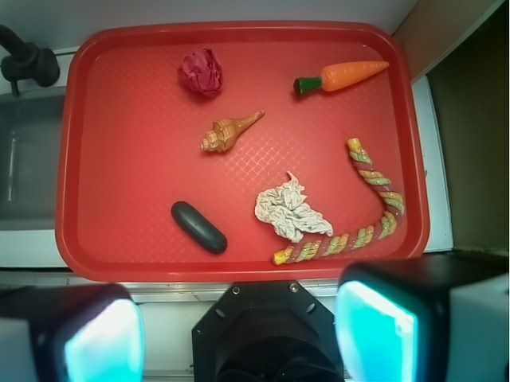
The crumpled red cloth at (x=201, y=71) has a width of 4.6 centimeters.
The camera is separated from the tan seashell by 27.7 centimeters.
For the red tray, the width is 39.8 centimeters.
